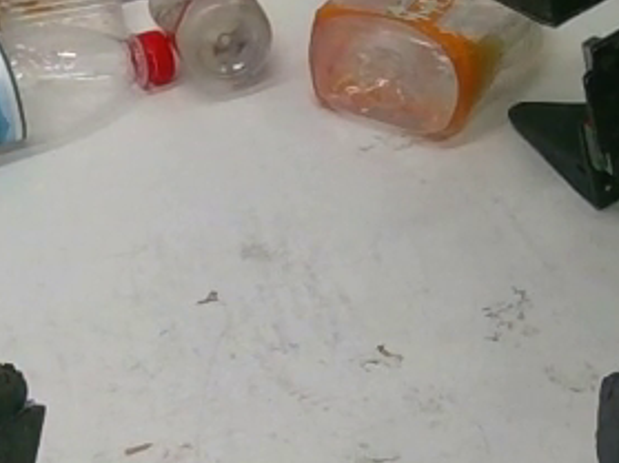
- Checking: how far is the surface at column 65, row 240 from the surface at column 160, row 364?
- They're about 10.4 cm apart.
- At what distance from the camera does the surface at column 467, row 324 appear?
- Looks like 47.9 cm.
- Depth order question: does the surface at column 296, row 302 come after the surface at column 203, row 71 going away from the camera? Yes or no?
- no
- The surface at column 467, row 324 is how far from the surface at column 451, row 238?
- It comes to 5.9 cm.
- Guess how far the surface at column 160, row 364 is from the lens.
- The depth is 46.8 cm.
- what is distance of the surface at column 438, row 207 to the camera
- Roughly 53.7 cm from the viewpoint.
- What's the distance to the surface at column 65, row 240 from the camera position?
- Looks like 52.9 cm.
